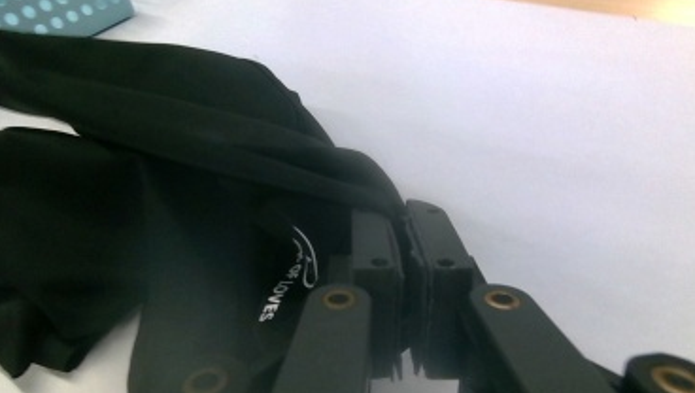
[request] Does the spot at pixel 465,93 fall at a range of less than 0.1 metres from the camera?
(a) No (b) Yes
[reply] a
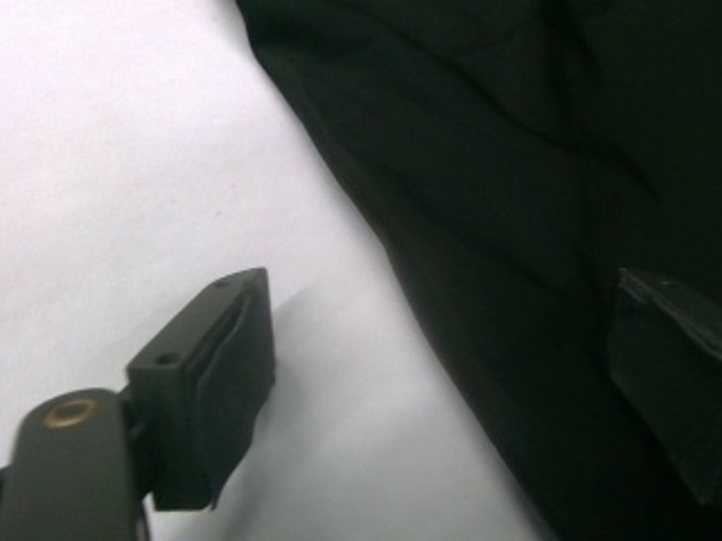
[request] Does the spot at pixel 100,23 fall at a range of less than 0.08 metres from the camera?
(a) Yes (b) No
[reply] b
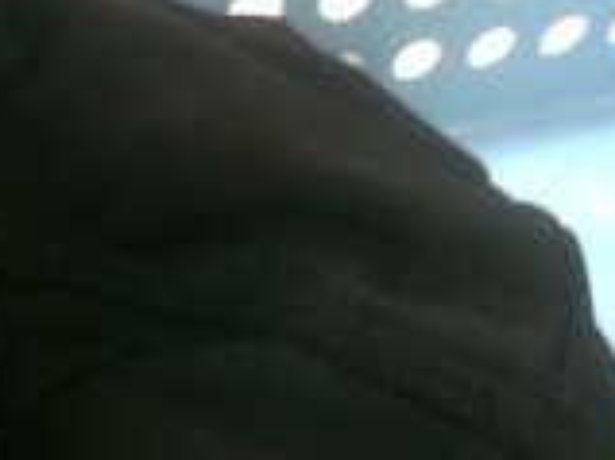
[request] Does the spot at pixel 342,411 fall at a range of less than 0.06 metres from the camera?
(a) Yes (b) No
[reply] b
